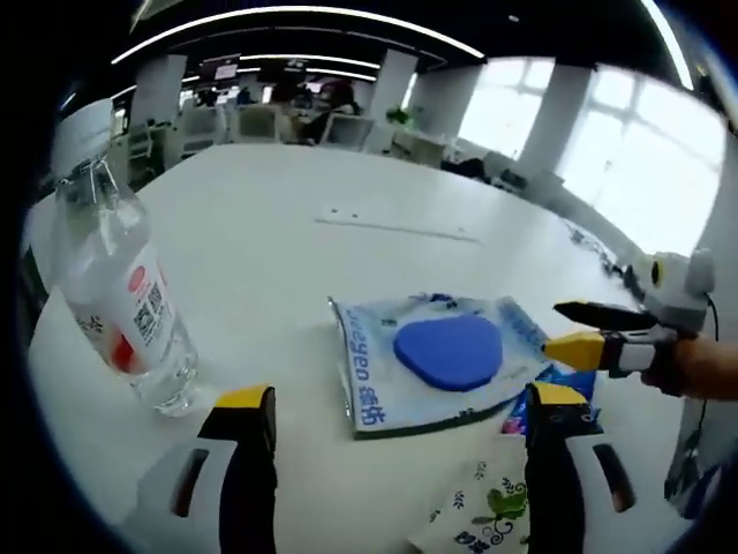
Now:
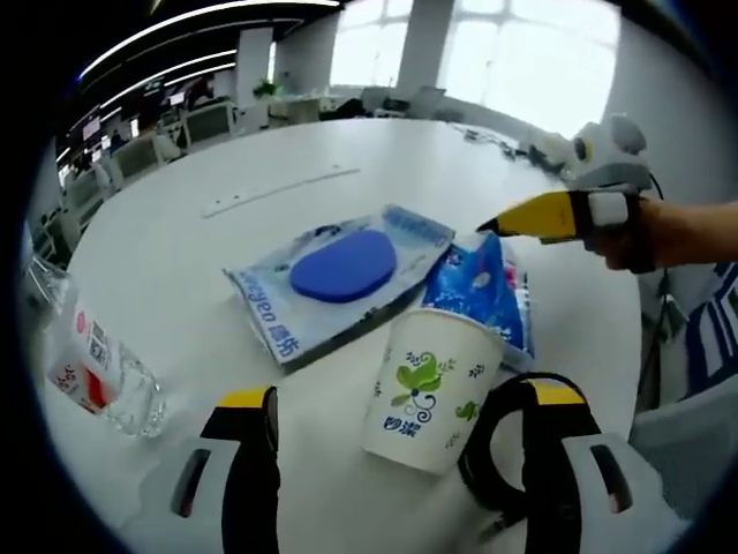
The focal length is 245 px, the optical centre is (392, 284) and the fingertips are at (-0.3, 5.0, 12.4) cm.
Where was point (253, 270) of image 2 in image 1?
[359, 312]
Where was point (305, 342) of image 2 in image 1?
[391, 418]
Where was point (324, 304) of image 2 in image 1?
[422, 383]
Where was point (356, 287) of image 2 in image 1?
[459, 379]
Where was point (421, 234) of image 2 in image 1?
[528, 342]
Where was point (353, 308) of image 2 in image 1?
[449, 400]
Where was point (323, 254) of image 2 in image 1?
[435, 327]
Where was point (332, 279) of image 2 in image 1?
[437, 360]
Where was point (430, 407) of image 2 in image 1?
[505, 533]
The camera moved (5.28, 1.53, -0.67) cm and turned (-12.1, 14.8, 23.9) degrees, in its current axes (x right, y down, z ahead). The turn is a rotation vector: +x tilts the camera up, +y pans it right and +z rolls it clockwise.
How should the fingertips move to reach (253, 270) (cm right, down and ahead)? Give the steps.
Same point in image 1: (359, 312)
Lens distortion: too large to triangulate
Estimated depth ≈ 20.3 cm
Right of the camera ≈ -13.1 cm
Down from the camera ≈ -1.3 cm
From the fingertips = (right, down, depth) - fingertips = (-13.1, -1.3, 20.3) - (-0.3, 5.0, 12.4) = (-12.8, -6.3, 7.9) cm
Would the fingertips close on that exact spot? no
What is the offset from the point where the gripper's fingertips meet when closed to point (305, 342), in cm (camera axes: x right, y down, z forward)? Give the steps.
Same point in image 1: (391, 418)
Lens distortion: too large to triangulate
Estimated depth ≈ 16.4 cm
Right of the camera ≈ -6.2 cm
Down from the camera ≈ 4.1 cm
From the fingertips = (right, down, depth) - fingertips = (-6.2, 4.1, 16.4) - (-0.3, 5.0, 12.4) = (-5.9, -0.9, 4.0) cm
Would the fingertips close on that exact spot? no
